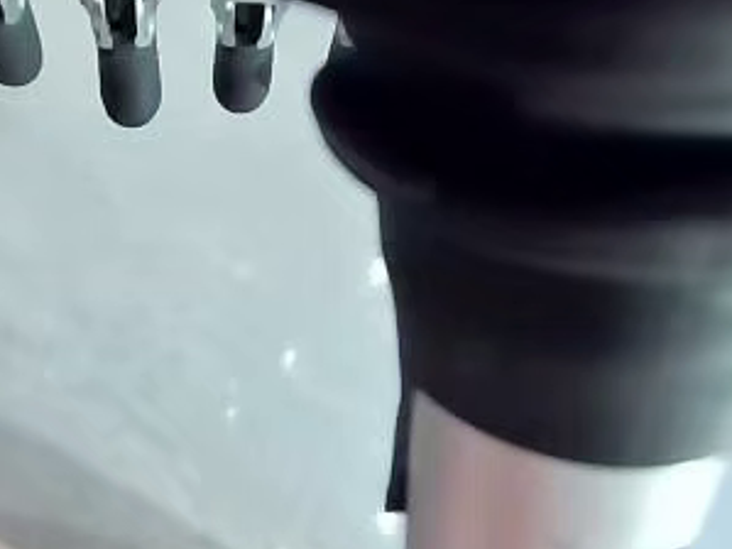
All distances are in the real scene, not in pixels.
Operator: How much distance lies between point (x=405, y=322) and point (x=615, y=128), point to point?
Robot: Around 1.2 in.
Operator: Tell me the distance from the viewpoint to point (x=620, y=327).
Robot: Around 3.0 in.
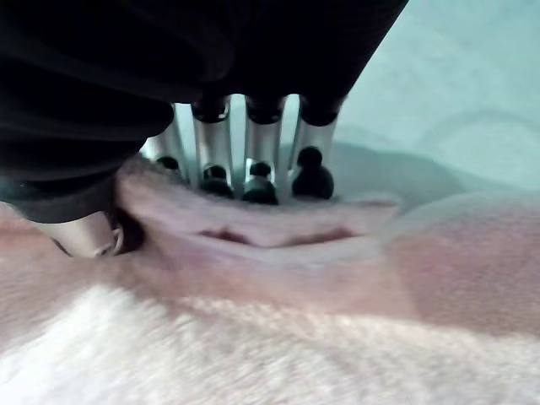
Operator: How much distance lies between point (x=367, y=150) and point (x=415, y=305), point to point?
Robot: Around 3.4 in.
Operator: Tell me the distance from the viewpoint to point (x=207, y=143).
Robot: Around 4.1 in.
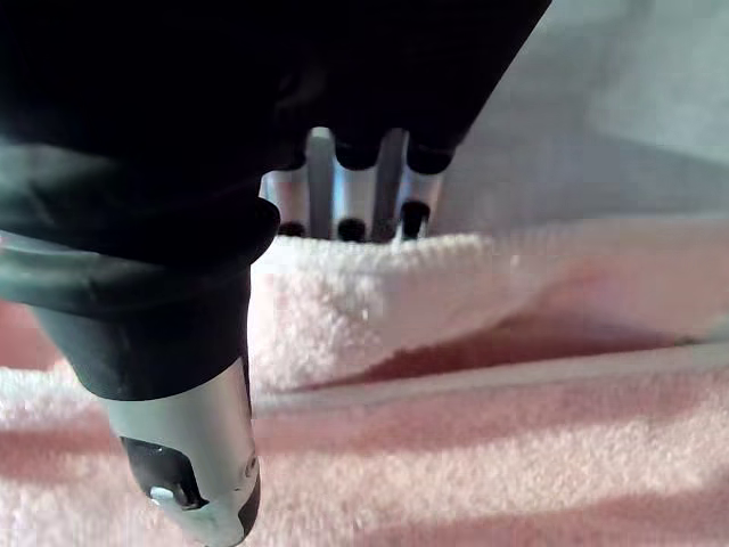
Operator: How much distance lies between point (x=153, y=473) and point (x=218, y=522), point to point?
Robot: Around 0.9 in.
Operator: Tell me the distance from the viewpoint to point (x=153, y=473).
Robot: Around 2.6 in.
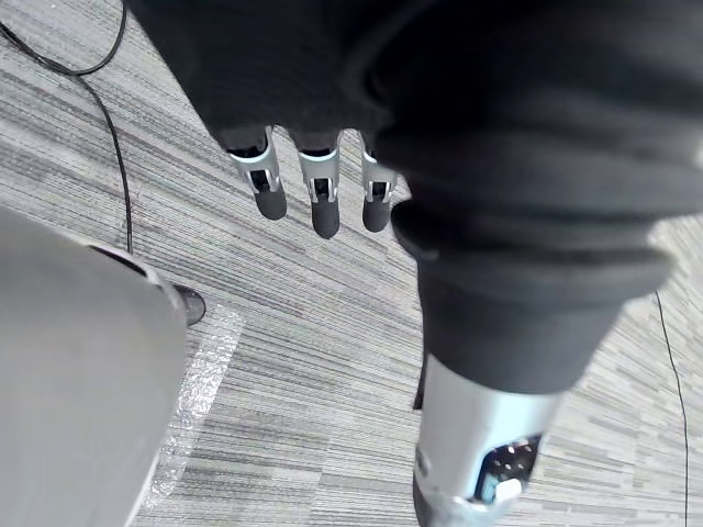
Operator: How much distance lies between point (x=353, y=278) and point (x=578, y=86), point to point?
Robot: Around 25.8 in.
Operator: Tell me the distance from the viewpoint to point (x=64, y=225).
Robot: Around 18.5 in.
